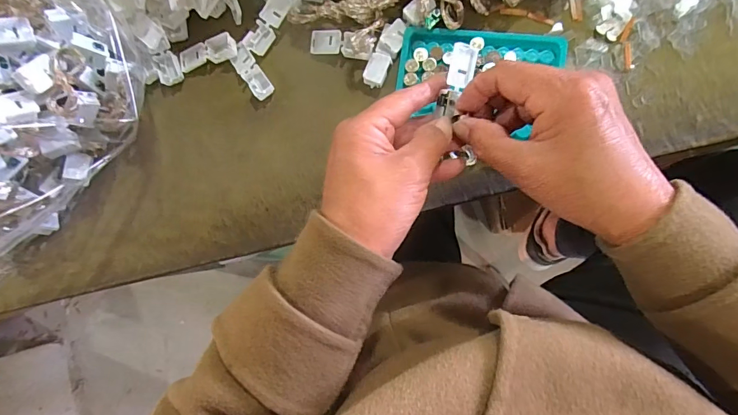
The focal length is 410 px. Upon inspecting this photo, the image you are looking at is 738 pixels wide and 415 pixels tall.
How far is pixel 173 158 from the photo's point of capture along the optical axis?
14.26 inches

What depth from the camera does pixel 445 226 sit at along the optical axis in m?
0.549

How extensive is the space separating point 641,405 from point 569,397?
0.038 meters

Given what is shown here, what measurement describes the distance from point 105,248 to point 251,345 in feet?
0.723

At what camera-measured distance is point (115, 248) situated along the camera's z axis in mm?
362

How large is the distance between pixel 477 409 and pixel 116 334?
3.860 ft

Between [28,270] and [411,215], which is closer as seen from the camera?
[411,215]

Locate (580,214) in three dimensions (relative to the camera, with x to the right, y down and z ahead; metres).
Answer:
(0.118, 0.004, 0.228)

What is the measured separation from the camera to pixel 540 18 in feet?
1.096

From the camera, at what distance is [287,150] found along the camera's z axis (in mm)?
353

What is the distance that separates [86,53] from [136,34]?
48 millimetres

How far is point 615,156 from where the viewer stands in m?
0.213

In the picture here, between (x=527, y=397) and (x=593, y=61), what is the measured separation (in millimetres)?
266

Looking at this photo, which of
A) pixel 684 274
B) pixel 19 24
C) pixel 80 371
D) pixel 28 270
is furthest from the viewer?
pixel 80 371

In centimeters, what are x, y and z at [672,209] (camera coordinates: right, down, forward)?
(15.7, 0.1, 21.1)

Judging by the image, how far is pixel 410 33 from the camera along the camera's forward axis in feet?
1.114

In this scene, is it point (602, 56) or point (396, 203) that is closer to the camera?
point (396, 203)

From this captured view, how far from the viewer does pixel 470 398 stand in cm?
18.8

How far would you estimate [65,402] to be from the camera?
1.046 m

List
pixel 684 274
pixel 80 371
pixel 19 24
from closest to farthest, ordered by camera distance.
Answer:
1. pixel 684 274
2. pixel 19 24
3. pixel 80 371

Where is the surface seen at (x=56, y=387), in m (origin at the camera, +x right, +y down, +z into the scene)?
(-0.784, 0.453, 1.022)

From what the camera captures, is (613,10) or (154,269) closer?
(613,10)

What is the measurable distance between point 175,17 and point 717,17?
0.439m
